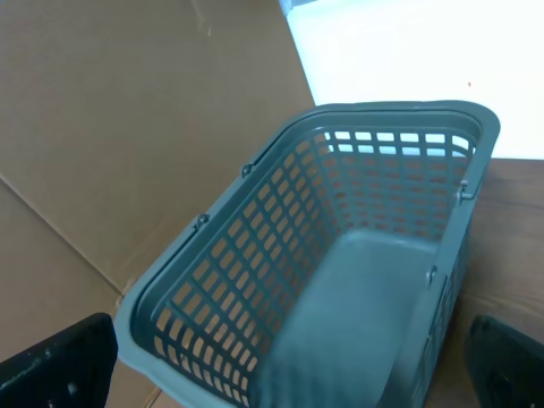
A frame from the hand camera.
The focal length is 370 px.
**Question:** how far pixel (x=427, y=113) from pixel (x=98, y=339)
1: 46 cm
2: 29 cm
**Answer:** 1: 46 cm

**Question:** How far apart are pixel (x=234, y=347) and pixel (x=389, y=266) in real space, point to point?
1: 76 cm
2: 29 cm
3: 47 cm
**Answer:** 2: 29 cm

**Question:** How far is pixel (x=98, y=339) from me, looking through this camera?
1: 2 cm
2: 4 cm
3: 9 cm
**Answer:** 3: 9 cm

**Question:** Estimate the true distance between pixel (x=99, y=219) and pixel (x=376, y=280).
1: 29 cm
2: 44 cm
**Answer:** 2: 44 cm

**Question:** the camera and pixel (x=523, y=189) more than 100 cm apart?
1: No
2: Yes
**Answer:** 1: No

**Question:** Find the depth of pixel (x=99, y=219).
1: 25 cm
2: 12 cm
3: 51 cm
4: 6 cm
**Answer:** 3: 51 cm

